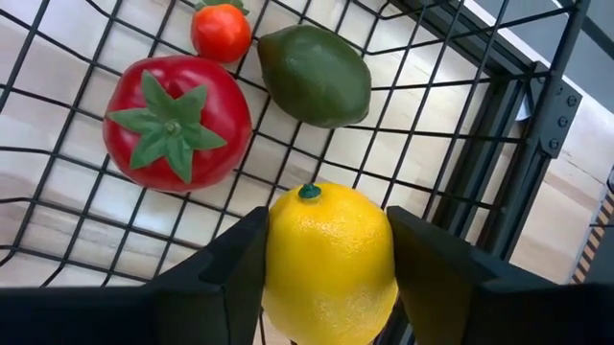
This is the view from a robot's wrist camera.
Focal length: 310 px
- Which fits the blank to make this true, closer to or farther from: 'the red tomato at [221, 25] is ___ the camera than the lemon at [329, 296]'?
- Farther from
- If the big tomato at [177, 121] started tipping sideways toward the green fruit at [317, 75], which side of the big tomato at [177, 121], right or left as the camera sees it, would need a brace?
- Right
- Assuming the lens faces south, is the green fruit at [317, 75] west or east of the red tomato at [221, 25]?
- West
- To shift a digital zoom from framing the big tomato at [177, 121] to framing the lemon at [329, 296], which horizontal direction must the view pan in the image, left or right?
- Right
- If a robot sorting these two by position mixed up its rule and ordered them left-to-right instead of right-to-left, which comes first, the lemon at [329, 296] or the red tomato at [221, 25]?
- The red tomato
